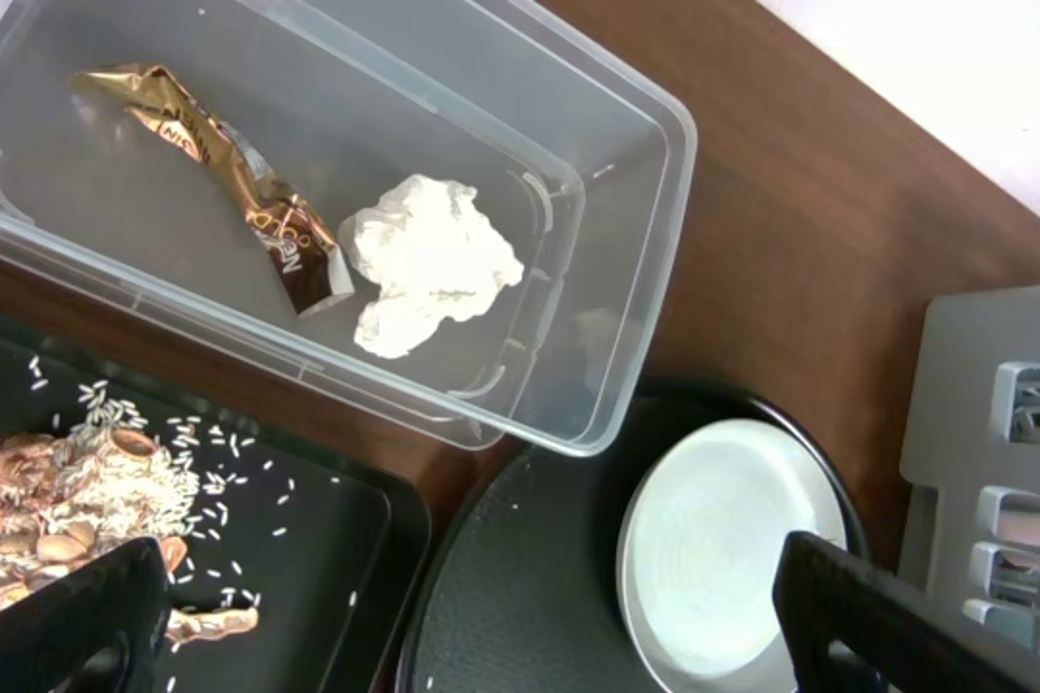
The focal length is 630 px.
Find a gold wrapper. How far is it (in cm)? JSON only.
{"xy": [293, 233], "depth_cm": 30.5}
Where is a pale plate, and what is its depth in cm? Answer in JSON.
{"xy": [734, 489], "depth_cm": 42.7}
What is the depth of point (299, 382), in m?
0.329
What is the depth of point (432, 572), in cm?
33.7
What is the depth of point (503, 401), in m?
0.366
